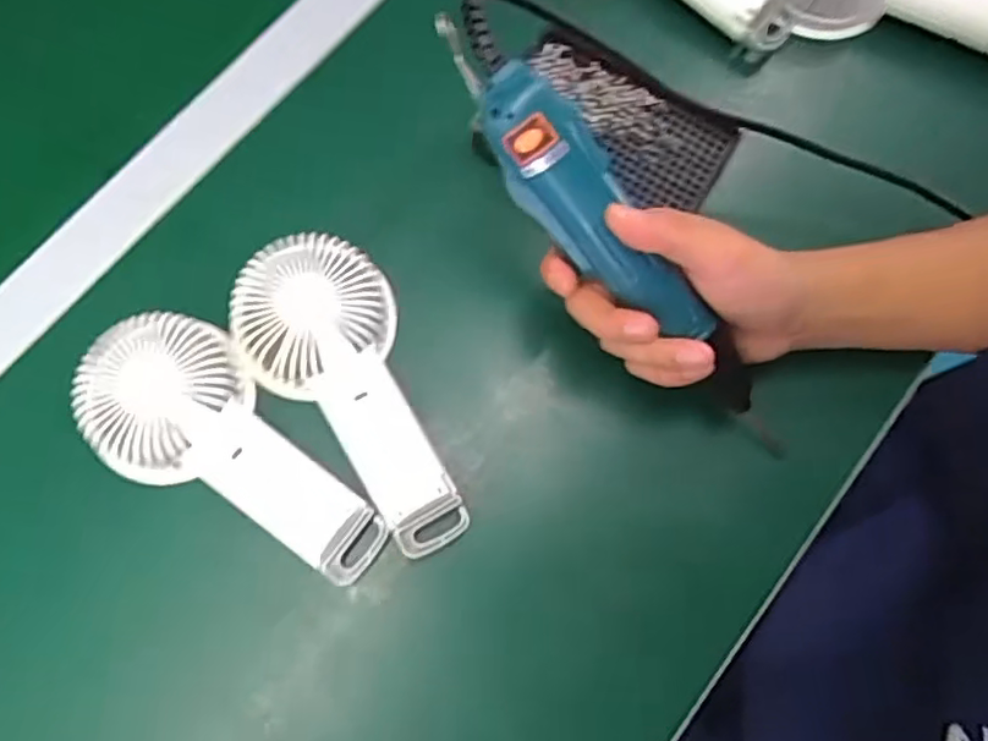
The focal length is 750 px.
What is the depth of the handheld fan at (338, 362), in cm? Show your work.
Endpoints: (246, 263), (469, 525)
Physical size ~ 18.2 cm
Size in pixels = sqrt((469 - 246)**2 + (525 - 263)**2) = 344 px
Depth = focal length * physical size / size in pixels = 750 * 18.2 / 344 = 39.7 cm
